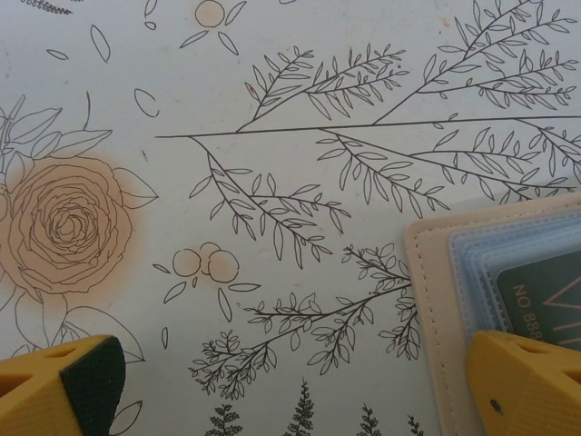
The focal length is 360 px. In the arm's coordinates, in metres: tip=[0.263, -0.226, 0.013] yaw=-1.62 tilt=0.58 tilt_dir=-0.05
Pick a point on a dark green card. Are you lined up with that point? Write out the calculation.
Dark green card: pixel (545, 296)
Going straight down, the gripper lands at: (293, 346)
Offset right in the picture ≈ 0.066 m
Offset up in the picture ≈ 0.013 m
Picture right, in the arm's axes = (cos(yaw), sin(yaw)) = (cos(-1.62), sin(-1.62)) = (-0.049, -0.999)
Picture up, in the arm's axes = (-sin(yaw), cos(yaw)) = (0.999, -0.049)
Move = offset right × picture right + offset up × picture up = 0.066 × (-0.049, -0.999) + 0.013 × (0.999, -0.049) = (0.010, -0.067) m
New position = tip + move = (0.263, -0.226) + (0.010, -0.067) = (0.273, -0.293) m
Length of the move = √(0.010² + (-0.067)²) = 0.068 m
Lined up (within 0.02 m)? 0.068 ≥ 0.02, so no
